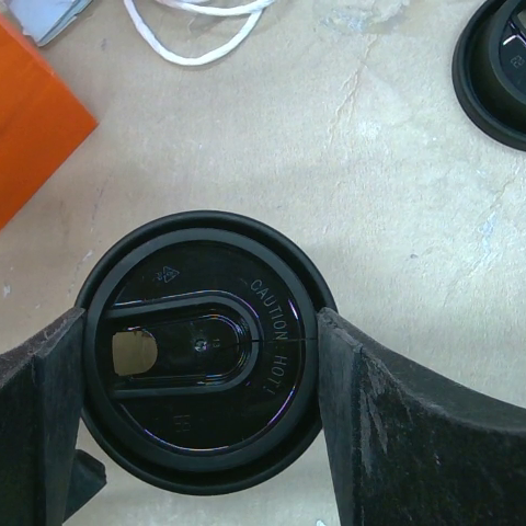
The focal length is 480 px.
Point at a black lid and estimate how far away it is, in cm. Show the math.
Position in the image: (203, 296)
Opposite edges: (182, 492), (217, 213)
Span in pixels = √((217 − 182)² + (492 − 213)²) = 281 px
True span ≈ 8.4 cm
Distance from the camera = focal length × true span / span in pixels = 480 × 8.4 / 281 = 14.3 cm
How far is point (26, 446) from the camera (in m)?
0.094
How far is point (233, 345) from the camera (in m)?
0.142
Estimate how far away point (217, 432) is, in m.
0.140
